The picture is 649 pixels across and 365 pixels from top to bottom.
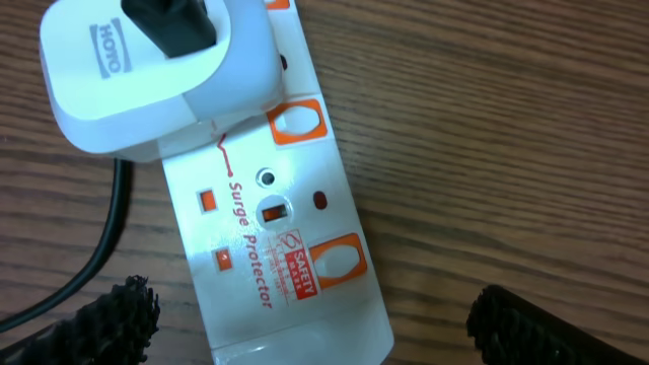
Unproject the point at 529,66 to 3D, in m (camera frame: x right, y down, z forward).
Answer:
(0.098, -0.054, 0.154)

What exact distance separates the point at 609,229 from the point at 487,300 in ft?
0.335

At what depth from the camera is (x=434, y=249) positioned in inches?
5.74

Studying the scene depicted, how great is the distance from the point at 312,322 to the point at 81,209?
0.112m

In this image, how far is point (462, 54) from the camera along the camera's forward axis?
15.4 centimetres

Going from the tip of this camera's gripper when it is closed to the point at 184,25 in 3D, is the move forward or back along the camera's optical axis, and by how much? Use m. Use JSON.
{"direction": "back", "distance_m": 0.018}

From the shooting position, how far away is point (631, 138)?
0.153 metres

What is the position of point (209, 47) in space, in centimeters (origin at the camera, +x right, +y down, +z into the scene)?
(-3.0, -3.6, 8.9)

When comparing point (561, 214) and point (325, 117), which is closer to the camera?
point (325, 117)

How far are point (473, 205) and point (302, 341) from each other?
93mm

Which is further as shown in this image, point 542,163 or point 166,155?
point 542,163

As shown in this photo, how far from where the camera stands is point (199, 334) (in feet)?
0.462

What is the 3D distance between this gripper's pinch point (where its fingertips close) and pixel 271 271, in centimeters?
3.0

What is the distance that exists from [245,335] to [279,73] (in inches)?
3.54

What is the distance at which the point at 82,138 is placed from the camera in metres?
0.092

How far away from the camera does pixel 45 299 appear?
140 millimetres

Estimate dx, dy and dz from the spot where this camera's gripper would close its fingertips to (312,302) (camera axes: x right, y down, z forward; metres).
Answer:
(-0.003, 0.009, 0.023)

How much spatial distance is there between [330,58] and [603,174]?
13.8cm

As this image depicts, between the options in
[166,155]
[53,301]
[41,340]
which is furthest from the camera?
[53,301]

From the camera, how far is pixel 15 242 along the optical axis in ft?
0.465

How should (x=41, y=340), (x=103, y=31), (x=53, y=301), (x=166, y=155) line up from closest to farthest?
1. (x=41, y=340)
2. (x=103, y=31)
3. (x=166, y=155)
4. (x=53, y=301)

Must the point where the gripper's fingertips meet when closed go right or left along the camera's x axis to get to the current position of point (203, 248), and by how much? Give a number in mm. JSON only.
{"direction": "left", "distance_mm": 43}

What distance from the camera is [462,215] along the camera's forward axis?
0.484ft

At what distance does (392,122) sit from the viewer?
0.150m

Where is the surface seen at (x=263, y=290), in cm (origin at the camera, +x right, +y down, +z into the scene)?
(-2.1, 3.9, 11.8)
